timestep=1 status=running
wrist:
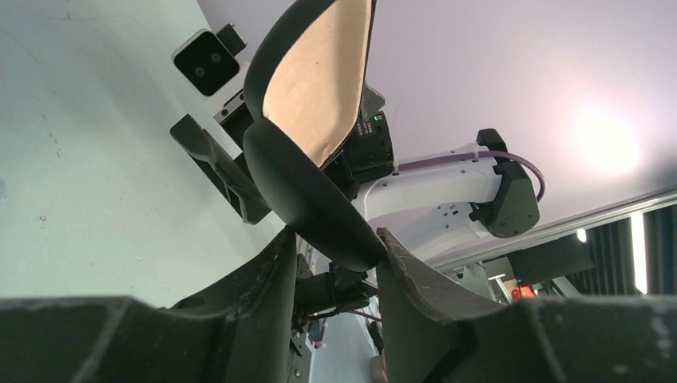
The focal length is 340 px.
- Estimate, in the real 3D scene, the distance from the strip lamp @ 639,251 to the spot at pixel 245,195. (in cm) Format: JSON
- {"answer_cm": 322.3}
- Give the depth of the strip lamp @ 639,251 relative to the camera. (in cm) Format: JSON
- {"answer_cm": 248.4}
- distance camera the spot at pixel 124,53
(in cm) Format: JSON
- {"answer_cm": 38.6}
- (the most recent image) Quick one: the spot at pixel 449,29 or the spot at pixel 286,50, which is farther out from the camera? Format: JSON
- {"answer": "spot at pixel 449,29"}
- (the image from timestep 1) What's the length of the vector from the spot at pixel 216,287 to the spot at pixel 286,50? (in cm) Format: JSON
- {"answer_cm": 7.8}
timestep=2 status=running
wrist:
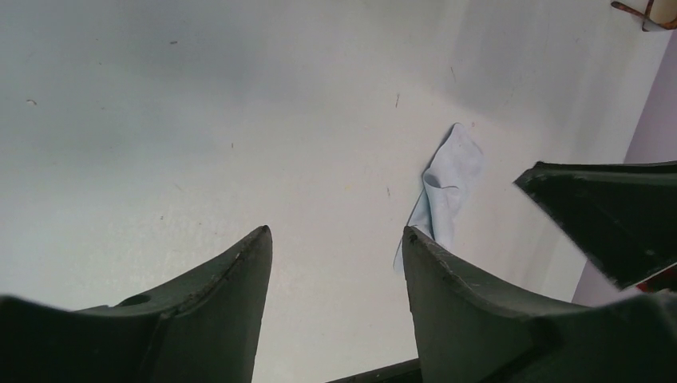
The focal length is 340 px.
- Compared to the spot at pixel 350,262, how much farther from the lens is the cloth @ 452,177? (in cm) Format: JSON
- {"answer_cm": 5.3}
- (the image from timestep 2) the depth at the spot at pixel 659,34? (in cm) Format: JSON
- {"answer_cm": 57.7}
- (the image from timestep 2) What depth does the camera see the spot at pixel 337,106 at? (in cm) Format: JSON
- {"answer_cm": 22.3}
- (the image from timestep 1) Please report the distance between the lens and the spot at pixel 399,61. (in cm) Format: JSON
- {"answer_cm": 73.1}
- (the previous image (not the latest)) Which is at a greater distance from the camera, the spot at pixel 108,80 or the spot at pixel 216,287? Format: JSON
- {"answer": "spot at pixel 108,80"}
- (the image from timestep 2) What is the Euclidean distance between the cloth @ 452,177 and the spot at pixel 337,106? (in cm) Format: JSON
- {"answer_cm": 15.1}
